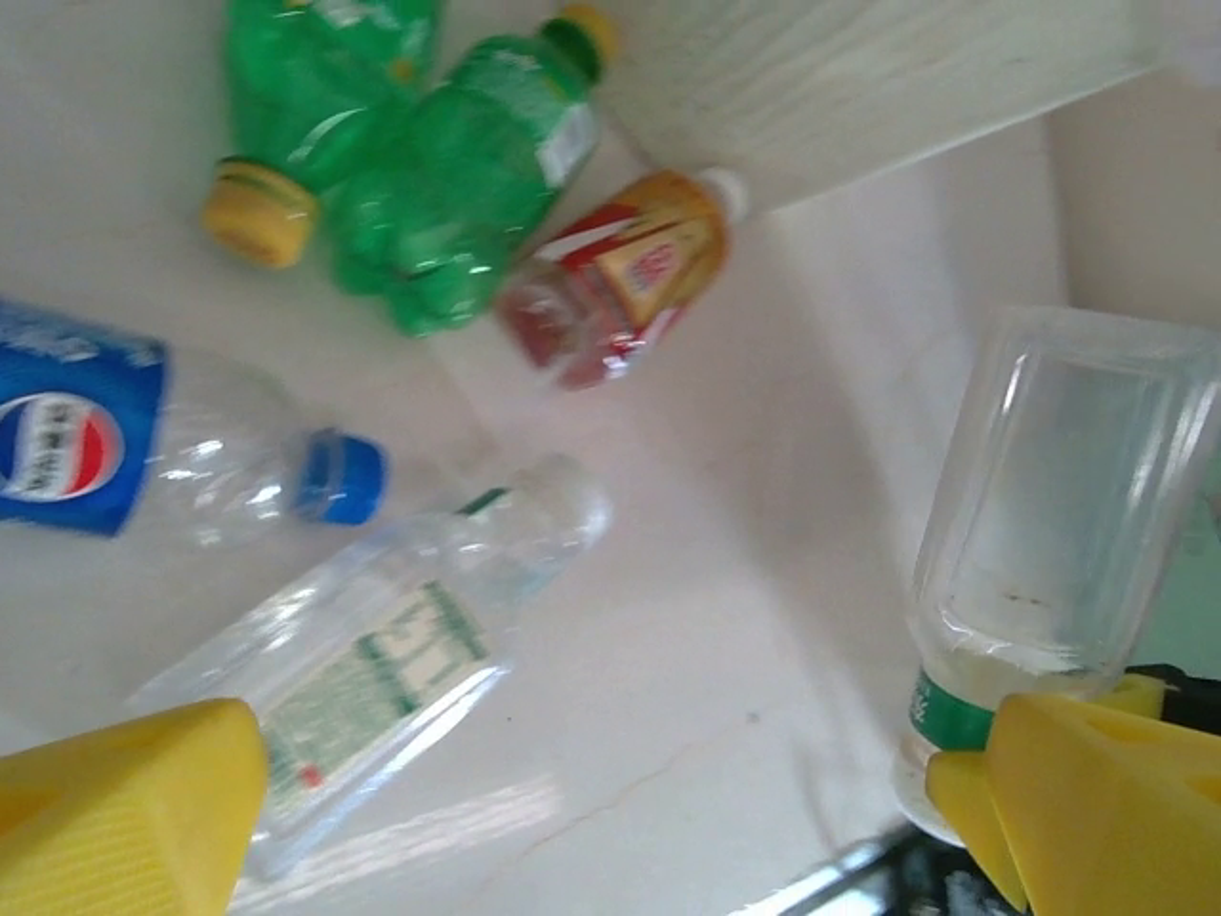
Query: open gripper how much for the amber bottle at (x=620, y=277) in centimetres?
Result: 5.7 centimeters
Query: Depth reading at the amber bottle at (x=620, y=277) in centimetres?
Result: 28.5 centimeters
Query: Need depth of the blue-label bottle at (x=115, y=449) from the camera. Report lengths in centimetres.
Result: 18.3 centimeters
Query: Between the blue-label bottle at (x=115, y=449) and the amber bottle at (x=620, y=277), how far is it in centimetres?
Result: 17.5 centimeters
